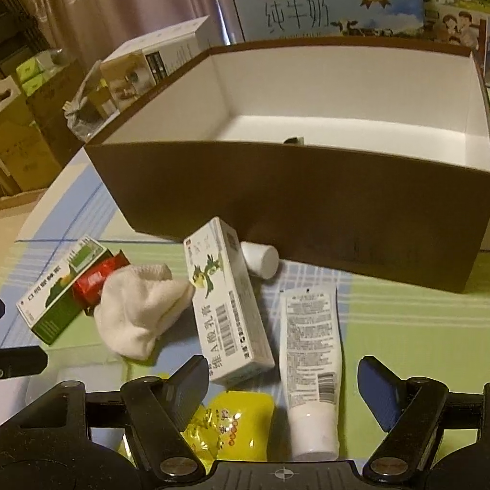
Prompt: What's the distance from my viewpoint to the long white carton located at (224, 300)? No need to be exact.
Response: approximately 246 millimetres

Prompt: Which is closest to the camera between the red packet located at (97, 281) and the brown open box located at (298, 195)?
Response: the brown open box

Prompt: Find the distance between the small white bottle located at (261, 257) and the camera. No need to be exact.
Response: approximately 283 millimetres

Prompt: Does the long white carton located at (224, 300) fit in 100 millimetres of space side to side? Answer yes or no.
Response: yes

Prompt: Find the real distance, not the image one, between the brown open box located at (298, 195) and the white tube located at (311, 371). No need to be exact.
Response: approximately 118 millimetres

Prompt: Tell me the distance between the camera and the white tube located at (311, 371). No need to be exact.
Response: approximately 227 millimetres

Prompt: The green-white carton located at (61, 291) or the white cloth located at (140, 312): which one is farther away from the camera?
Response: the green-white carton

